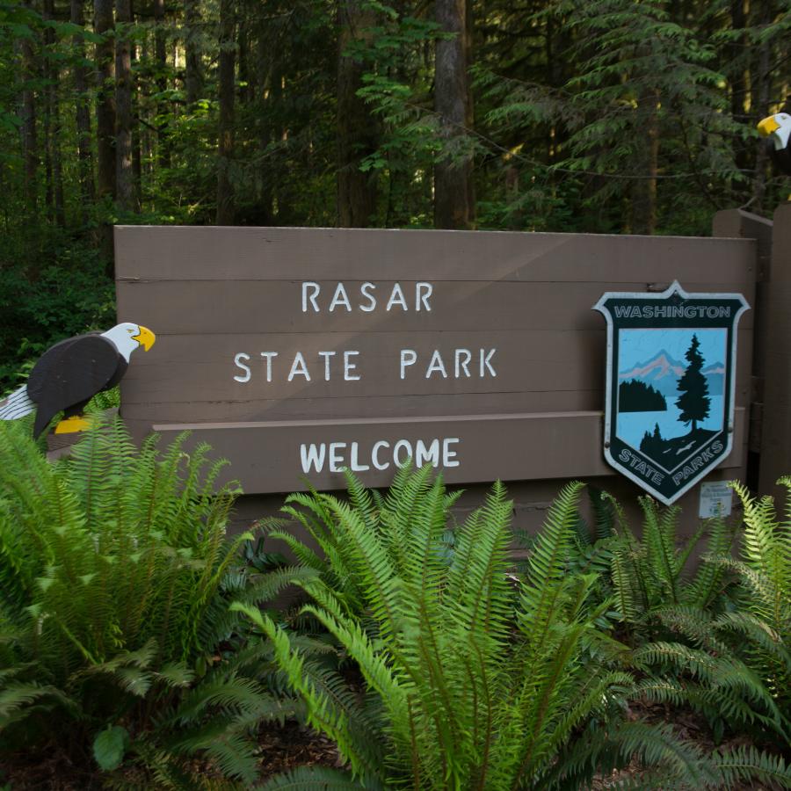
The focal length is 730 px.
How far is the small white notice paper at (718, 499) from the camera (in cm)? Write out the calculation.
Edges: (716, 481), (716, 517)
Real size: about 17.5 cm
Size in the image = 517 - 481 = 36 px
Distance from the camera = focal length * real size / size in the image = 730 * 17.5 / 36 = 354.9 cm
